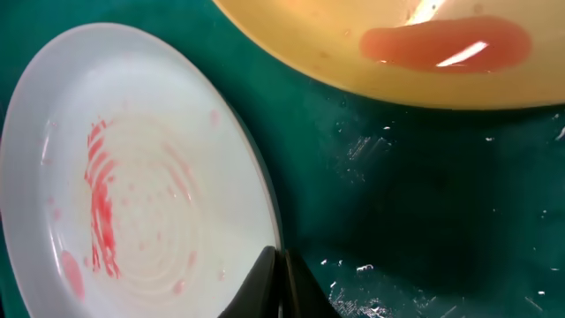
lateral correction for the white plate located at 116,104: 8.3 centimetres left.
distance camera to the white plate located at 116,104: 14.5 centimetres.
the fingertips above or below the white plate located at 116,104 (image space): Below.
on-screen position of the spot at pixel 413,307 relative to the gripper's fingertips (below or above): Below.
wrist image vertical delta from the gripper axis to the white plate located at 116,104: 3.6 centimetres up.
